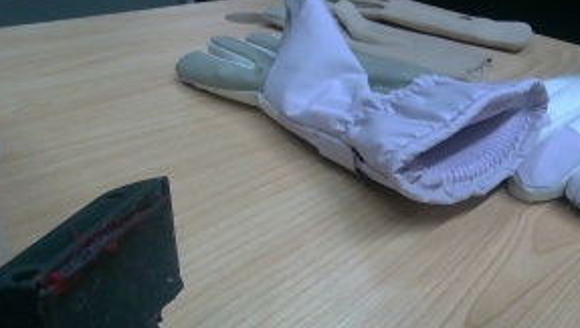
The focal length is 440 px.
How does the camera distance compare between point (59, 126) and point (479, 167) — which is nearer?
point (479, 167)

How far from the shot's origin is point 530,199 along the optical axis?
0.700 feet

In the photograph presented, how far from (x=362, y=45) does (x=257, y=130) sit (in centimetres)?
17.6

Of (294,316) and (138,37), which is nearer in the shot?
(294,316)

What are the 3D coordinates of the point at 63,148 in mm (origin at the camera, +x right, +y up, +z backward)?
(-123, 8, -258)

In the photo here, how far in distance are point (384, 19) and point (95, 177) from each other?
36.8cm

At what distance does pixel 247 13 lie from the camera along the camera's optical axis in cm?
52.4

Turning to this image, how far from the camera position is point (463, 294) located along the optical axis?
0.17 metres

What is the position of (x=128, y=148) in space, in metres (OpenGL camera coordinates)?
(-0.089, 0.008, -0.259)

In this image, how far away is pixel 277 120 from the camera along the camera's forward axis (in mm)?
271

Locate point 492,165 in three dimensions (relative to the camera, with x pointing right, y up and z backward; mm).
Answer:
(101, 0, -209)

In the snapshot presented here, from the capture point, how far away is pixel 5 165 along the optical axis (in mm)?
243

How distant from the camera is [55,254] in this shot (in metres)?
0.06

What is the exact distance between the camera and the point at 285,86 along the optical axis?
26.6 centimetres

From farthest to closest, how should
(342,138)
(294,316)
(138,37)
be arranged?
(138,37) → (342,138) → (294,316)

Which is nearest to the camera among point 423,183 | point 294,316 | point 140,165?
point 294,316

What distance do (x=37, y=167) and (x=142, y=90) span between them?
106mm

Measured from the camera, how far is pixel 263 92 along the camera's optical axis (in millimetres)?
284

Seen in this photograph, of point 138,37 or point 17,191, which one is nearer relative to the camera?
point 17,191

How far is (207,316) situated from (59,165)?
13.4 centimetres

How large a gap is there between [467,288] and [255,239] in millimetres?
91

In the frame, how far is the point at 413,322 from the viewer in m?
0.15

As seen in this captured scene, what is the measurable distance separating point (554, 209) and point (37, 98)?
12.86 inches
